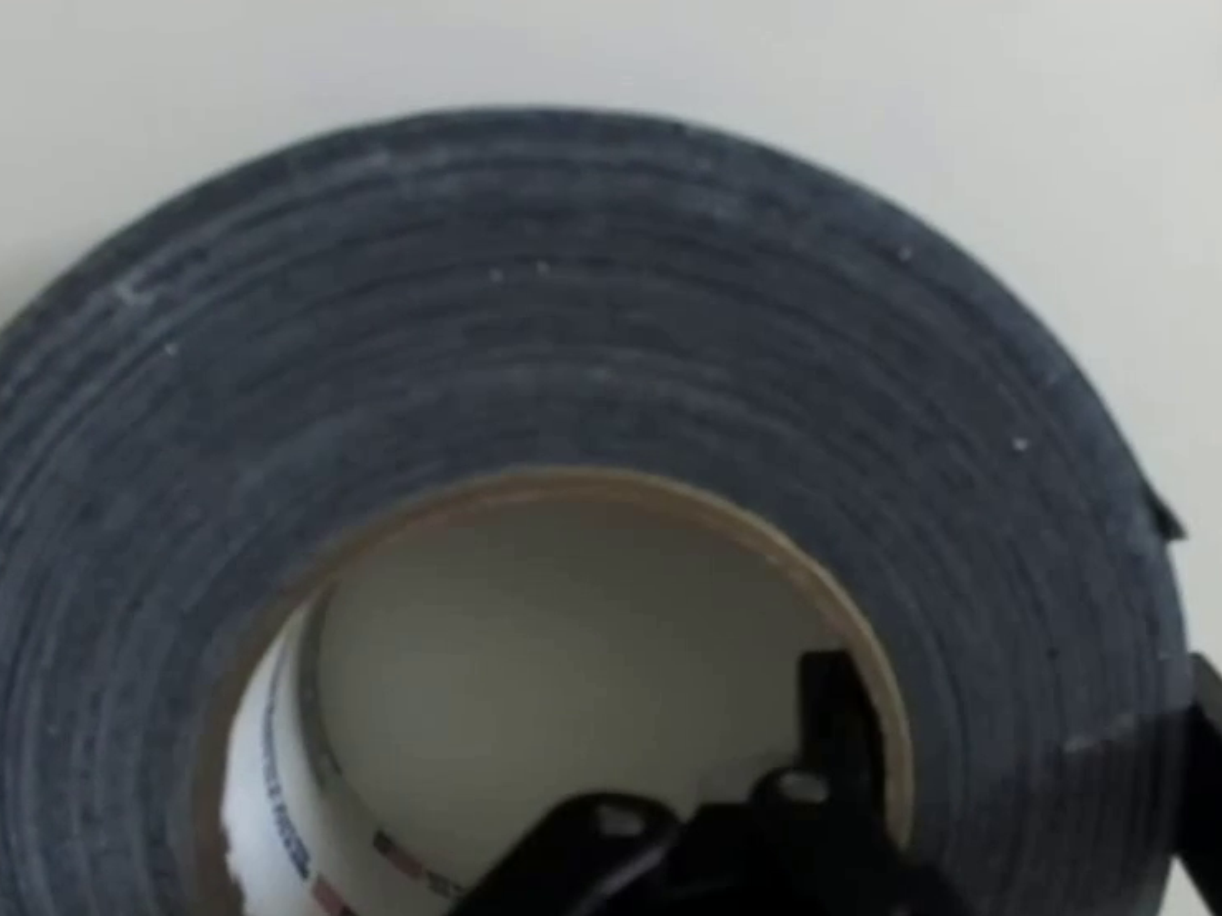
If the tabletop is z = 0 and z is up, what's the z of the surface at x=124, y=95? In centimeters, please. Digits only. 0.0
